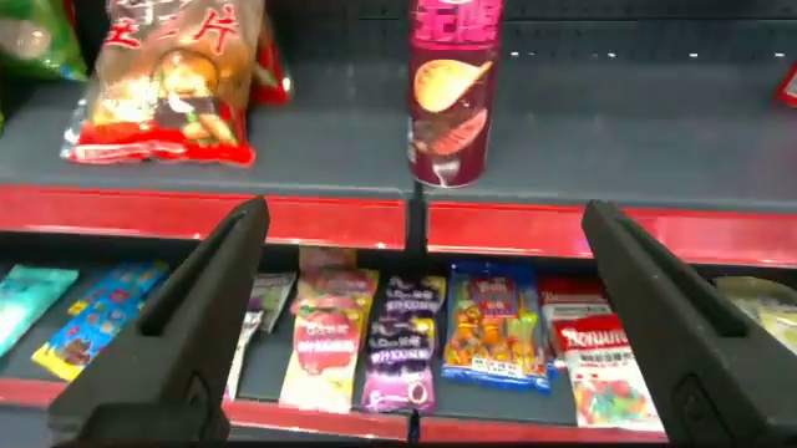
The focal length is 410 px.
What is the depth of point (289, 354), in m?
0.690
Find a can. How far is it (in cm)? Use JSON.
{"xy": [455, 32], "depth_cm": 25.8}
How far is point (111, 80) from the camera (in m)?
0.390
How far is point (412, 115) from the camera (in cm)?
30.9
